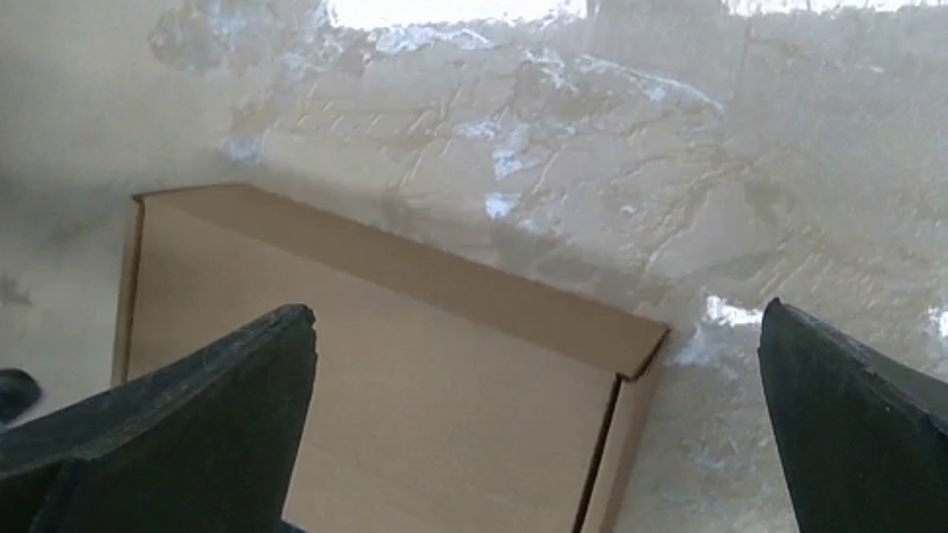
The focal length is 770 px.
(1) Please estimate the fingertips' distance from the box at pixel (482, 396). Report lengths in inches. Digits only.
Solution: 3.1
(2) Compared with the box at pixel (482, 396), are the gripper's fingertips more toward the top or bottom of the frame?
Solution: top
